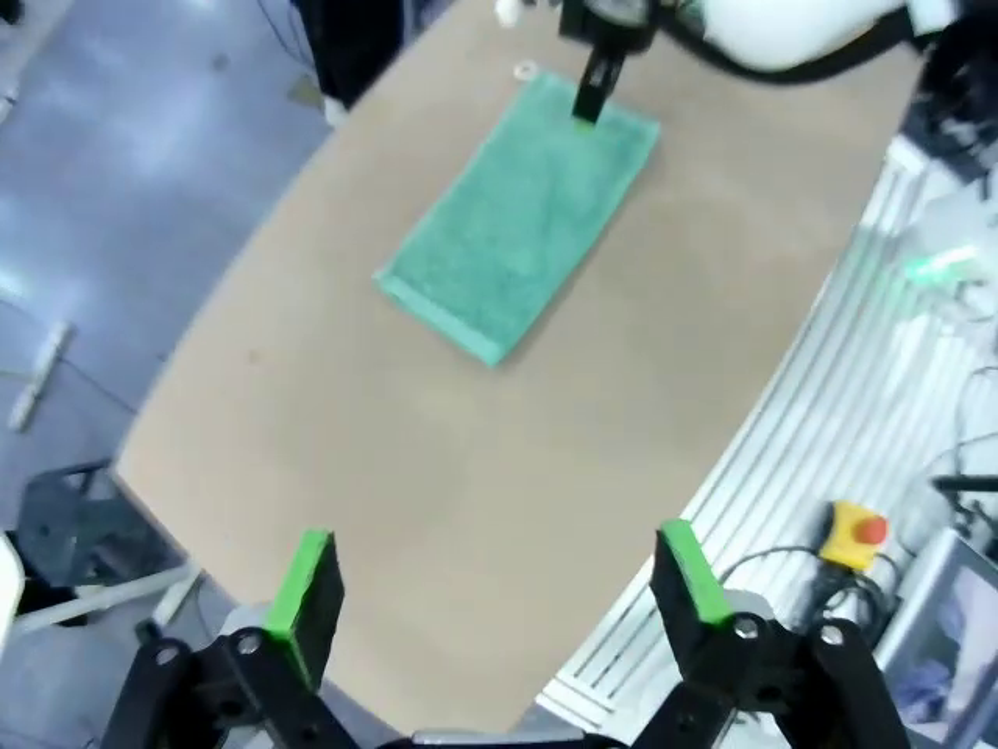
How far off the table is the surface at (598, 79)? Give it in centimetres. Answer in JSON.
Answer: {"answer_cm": 13.0}
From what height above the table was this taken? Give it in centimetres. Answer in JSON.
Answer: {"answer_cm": 59.8}
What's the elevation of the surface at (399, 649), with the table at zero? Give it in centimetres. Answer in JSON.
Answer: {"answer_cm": 0.0}
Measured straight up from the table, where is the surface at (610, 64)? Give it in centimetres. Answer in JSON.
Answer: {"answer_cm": 14.5}
